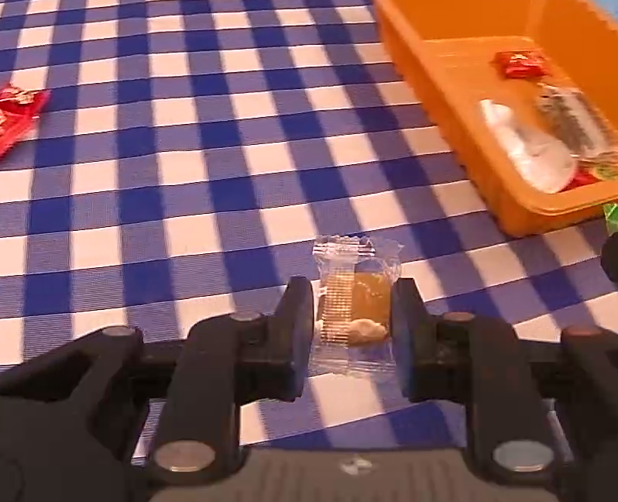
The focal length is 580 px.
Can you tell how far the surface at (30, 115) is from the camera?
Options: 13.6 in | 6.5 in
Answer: 13.6 in
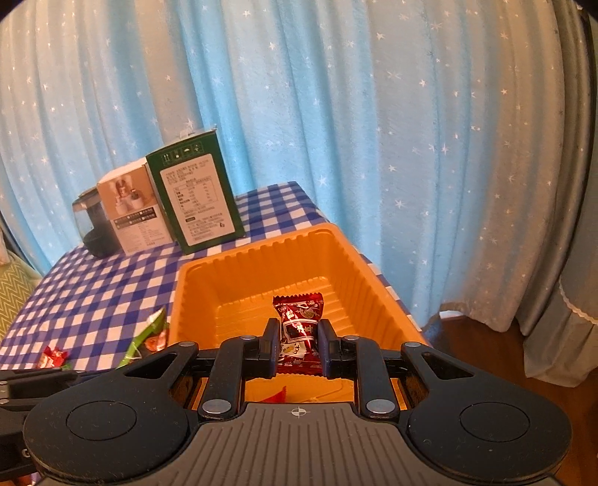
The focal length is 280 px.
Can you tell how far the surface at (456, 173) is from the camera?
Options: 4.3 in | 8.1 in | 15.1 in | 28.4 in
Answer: 28.4 in
